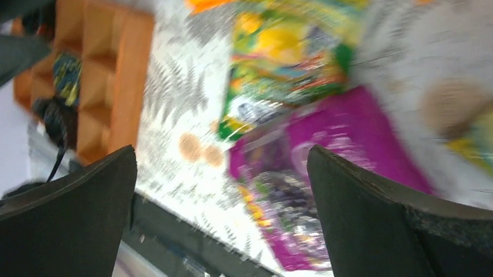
TCP approach distance the purple bag located at column 341, row 123 = 4.8 cm
the purple bag located at column 341, row 123 side relative to gripper (left/right) = Right
